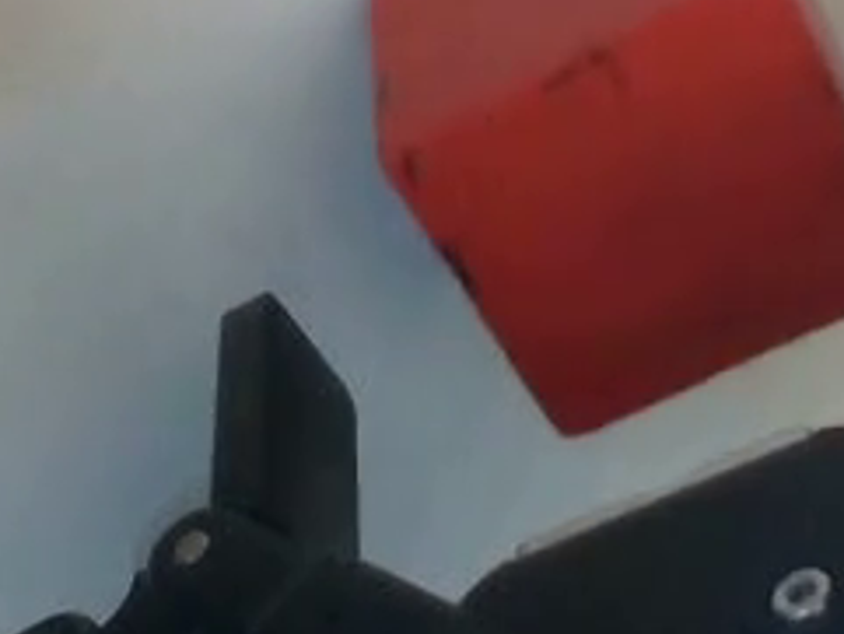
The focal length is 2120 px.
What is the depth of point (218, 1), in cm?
28.0
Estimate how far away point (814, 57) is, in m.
0.229
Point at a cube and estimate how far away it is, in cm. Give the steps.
Position in the image: (614, 78)
Endpoints: (414, 210), (817, 30)
Span in pixels = sqrt((817 - 414)**2 + (210 - 30)**2) = 441 px
Physical span ~ 4.8 cm
Depth = focal length * physical span / span in pixels = 2120 * 4.8 / 441 = 23.1 cm
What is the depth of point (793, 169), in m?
0.237
